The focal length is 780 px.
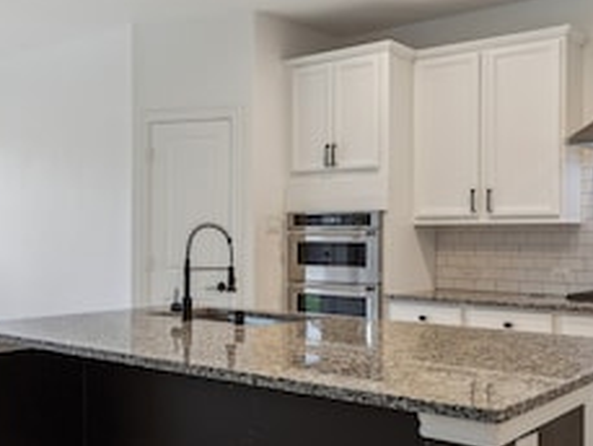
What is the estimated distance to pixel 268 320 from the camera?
332 cm

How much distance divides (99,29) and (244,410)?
390 cm

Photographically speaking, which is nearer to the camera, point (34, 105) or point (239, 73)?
point (239, 73)

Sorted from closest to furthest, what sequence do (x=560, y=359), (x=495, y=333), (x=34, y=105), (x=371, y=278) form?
(x=560, y=359) → (x=495, y=333) → (x=371, y=278) → (x=34, y=105)

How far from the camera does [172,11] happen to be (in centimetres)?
525

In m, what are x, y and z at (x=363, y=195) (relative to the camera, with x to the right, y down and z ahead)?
(0.43, -0.17, 4.88)

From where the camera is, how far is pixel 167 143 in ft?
17.9

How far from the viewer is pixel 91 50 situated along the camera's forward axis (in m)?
5.99

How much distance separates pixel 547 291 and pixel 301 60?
7.14 ft

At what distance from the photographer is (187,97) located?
17.6 feet

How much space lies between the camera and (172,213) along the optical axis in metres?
5.44

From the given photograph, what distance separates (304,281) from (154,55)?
1943 millimetres

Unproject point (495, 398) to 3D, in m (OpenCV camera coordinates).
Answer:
(0.45, 0.39, 1.72)

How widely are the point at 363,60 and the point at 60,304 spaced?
312 cm

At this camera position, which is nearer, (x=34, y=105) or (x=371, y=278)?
(x=371, y=278)

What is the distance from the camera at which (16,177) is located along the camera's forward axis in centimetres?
656

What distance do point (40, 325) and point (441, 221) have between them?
2.63 m

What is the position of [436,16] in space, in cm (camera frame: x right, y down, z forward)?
(95, -138, 524)

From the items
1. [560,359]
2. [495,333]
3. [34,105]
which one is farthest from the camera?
[34,105]

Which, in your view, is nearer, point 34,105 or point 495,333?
point 495,333

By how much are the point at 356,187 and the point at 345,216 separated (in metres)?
0.19

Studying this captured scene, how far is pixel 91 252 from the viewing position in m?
5.93

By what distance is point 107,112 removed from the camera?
5.85 m
